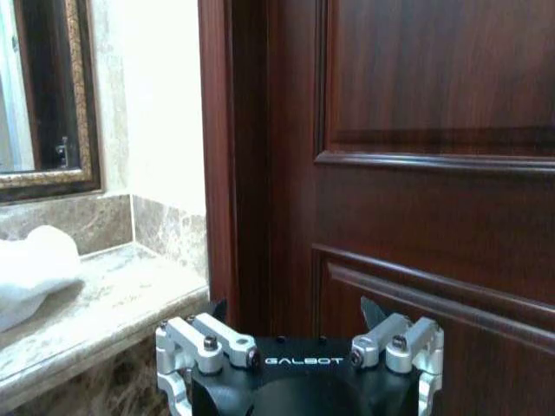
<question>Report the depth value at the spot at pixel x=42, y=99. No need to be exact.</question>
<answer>67 centimeters</answer>
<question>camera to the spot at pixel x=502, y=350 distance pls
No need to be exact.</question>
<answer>38 centimeters</answer>
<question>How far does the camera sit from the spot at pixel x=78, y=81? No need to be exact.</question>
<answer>70 centimeters</answer>
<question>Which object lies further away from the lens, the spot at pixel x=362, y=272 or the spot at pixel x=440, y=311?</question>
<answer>the spot at pixel x=362, y=272</answer>
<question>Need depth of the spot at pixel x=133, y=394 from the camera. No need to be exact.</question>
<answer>54 centimeters</answer>
